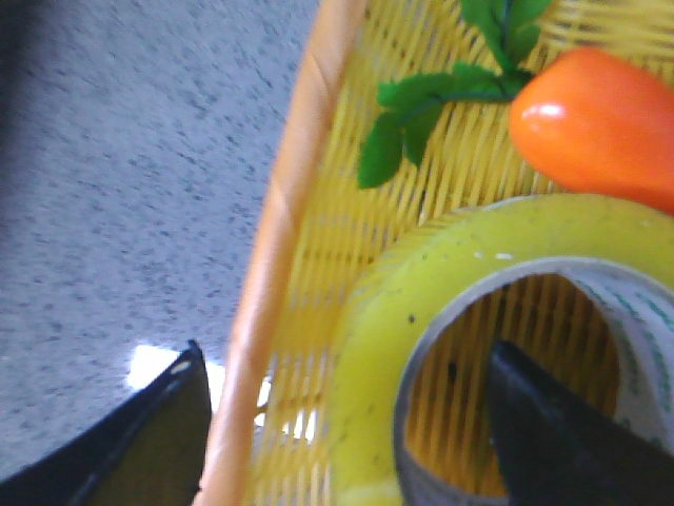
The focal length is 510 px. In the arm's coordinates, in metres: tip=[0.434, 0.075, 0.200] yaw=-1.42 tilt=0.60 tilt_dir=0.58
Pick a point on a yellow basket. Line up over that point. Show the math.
Yellow basket: at (326, 229)
Spot straight below the gripper: (344, 382)
Error right in the picture: about -0.014 m
Error up in the picture: about 0.043 m
Picture right, in the arm's axes = (cos(yaw), sin(yaw)) = (cos(-1.42), sin(-1.42)) = (0.150, -0.989)
Picture up, in the arm's axes = (-sin(yaw), cos(yaw)) = (0.989, 0.150)
Move = error right * picture right + error up * picture up = -0.014 * (0.150, -0.989) + 0.043 * (0.989, 0.150) = (0.040, 0.020) m
Target = tip + move = (0.434, 0.075) + (0.040, 0.020) = (0.474, 0.095) m
Distance to move = sqrt(0.040^2 + 0.020^2) = 0.045 m
Already lined up (within 0.02 m)? 0.045 >= 0.02, so no
